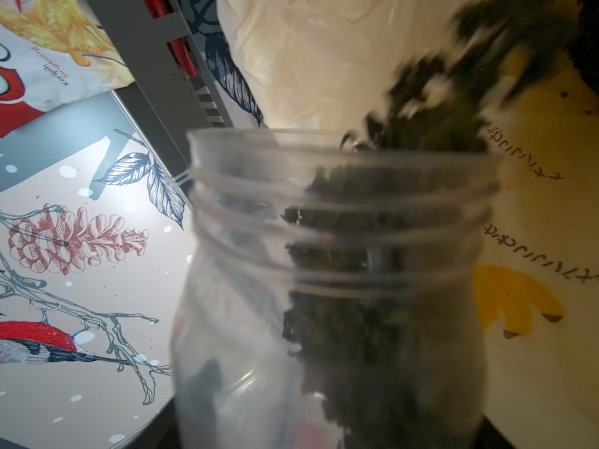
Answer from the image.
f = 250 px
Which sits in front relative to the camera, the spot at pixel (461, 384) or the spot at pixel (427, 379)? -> the spot at pixel (427, 379)
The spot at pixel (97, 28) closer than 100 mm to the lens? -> no
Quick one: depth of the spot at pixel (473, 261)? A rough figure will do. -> approx. 187 mm
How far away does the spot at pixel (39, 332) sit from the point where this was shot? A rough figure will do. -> approx. 442 mm
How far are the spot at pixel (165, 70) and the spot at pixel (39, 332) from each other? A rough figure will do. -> approx. 490 mm
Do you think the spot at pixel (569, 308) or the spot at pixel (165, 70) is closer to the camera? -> the spot at pixel (569, 308)
